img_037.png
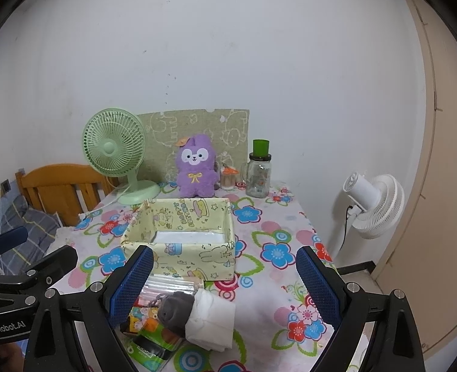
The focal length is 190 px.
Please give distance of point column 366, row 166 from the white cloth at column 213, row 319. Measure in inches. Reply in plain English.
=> Straight-line distance, point column 366, row 166 to the white cloth at column 213, row 319: 35.7 inches.
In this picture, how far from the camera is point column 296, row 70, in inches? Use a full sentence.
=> Point column 296, row 70 has a depth from the camera of 22.5 inches.
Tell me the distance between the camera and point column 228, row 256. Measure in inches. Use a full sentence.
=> Seen from the camera, point column 228, row 256 lies at a depth of 11.3 inches.
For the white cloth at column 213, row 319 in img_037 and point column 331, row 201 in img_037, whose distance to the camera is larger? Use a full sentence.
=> Seen from the camera, of the white cloth at column 213, row 319 in img_037 and point column 331, row 201 in img_037 the further one is point column 331, row 201 in img_037.
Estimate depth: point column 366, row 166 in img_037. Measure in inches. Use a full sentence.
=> Point column 366, row 166 in img_037 lies at roughly 28.4 inches from the camera.
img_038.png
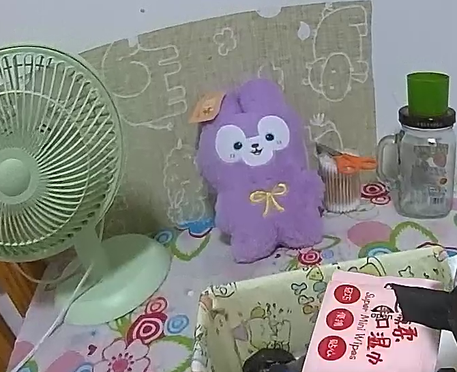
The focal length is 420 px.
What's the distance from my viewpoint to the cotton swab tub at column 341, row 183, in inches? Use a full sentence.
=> The distance from the camera to the cotton swab tub at column 341, row 183 is 21.6 inches.
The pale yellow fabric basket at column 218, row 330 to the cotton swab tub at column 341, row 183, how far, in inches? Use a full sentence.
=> The Euclidean distance from the pale yellow fabric basket at column 218, row 330 to the cotton swab tub at column 341, row 183 measures 12.2 inches.
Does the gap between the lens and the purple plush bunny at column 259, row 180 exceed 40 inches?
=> no
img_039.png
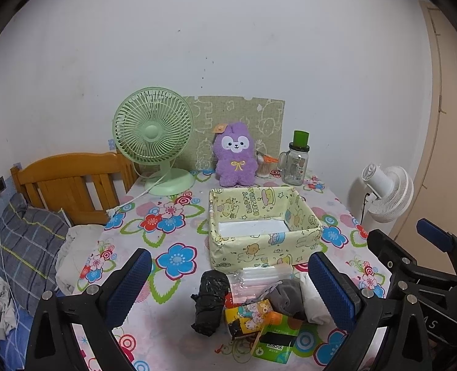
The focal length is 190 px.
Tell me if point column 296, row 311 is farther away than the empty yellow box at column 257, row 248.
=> no
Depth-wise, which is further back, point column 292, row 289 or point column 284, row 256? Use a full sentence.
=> In terms of distance to the camera, between point column 292, row 289 and point column 284, row 256 the larger belongs to point column 284, row 256.
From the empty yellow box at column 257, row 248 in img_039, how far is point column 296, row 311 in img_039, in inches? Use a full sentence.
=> The actual distance between the empty yellow box at column 257, row 248 in img_039 and point column 296, row 311 in img_039 is close to 4.7 inches.
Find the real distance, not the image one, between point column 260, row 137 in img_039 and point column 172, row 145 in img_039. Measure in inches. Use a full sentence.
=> A string stretched from point column 260, row 137 in img_039 to point column 172, row 145 in img_039 would measure 14.0 inches.
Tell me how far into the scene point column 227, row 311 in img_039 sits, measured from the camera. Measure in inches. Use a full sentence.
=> Point column 227, row 311 in img_039 sits 9.2 inches from the camera.
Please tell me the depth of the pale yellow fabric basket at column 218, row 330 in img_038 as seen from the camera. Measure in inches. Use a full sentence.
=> The pale yellow fabric basket at column 218, row 330 in img_038 lies at roughly 12.1 inches from the camera.
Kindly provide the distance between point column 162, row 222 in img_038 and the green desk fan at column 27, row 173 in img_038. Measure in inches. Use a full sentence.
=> In the real scene, point column 162, row 222 in img_038 and the green desk fan at column 27, row 173 in img_038 are separated by 12.1 inches, point to point.
